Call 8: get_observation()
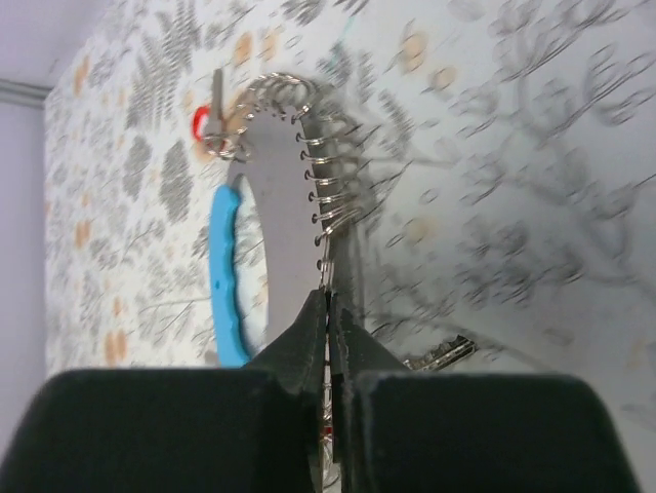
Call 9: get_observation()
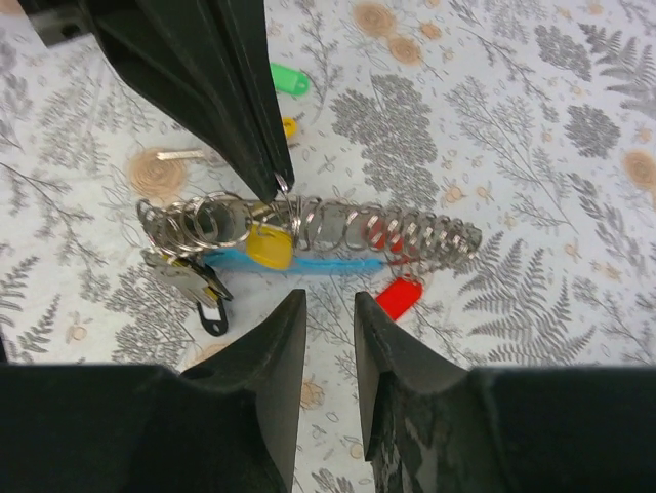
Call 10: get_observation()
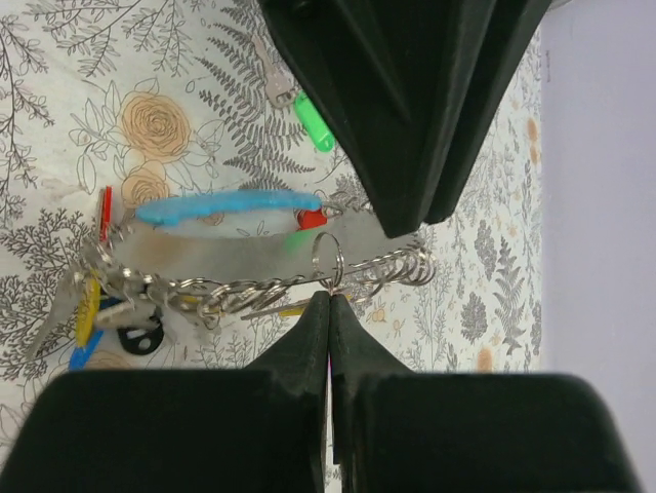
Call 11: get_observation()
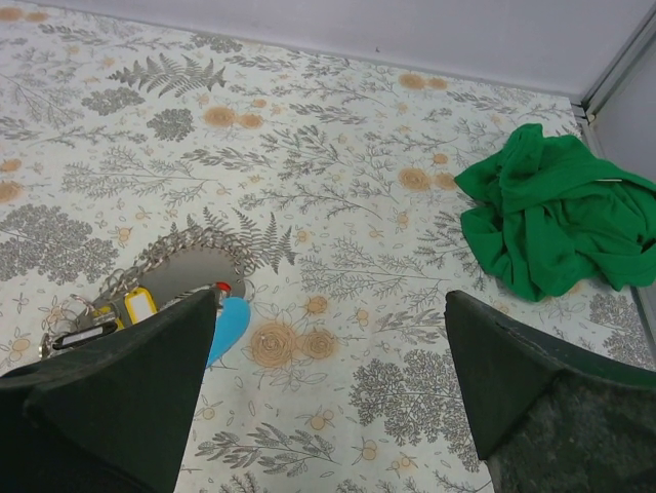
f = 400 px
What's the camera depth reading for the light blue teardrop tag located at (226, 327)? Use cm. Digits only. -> 36
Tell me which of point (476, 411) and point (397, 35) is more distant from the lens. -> point (397, 35)
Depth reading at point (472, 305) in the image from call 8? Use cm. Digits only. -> 13
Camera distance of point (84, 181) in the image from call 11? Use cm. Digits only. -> 44
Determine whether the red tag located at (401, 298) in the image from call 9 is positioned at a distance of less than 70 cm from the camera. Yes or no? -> yes
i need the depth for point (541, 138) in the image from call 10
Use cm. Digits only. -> 65
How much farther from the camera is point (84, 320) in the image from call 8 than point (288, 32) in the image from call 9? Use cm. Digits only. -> 16
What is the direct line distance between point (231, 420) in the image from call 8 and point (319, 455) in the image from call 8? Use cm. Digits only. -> 4
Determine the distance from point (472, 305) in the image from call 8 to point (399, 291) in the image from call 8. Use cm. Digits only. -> 3
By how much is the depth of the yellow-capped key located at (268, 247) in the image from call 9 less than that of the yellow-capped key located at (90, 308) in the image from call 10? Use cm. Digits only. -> 3
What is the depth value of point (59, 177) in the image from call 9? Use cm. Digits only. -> 27
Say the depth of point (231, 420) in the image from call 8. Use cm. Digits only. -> 3
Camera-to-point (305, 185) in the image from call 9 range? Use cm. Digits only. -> 30
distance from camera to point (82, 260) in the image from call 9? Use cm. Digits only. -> 25
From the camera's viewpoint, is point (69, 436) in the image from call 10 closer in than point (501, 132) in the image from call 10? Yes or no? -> yes
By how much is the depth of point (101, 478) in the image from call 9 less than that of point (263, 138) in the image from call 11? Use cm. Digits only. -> 47
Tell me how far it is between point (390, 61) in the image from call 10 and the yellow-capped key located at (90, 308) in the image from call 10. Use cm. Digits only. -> 18
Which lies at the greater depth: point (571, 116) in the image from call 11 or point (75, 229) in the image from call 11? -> point (571, 116) in the image from call 11
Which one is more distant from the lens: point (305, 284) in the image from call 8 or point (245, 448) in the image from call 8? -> point (305, 284) in the image from call 8
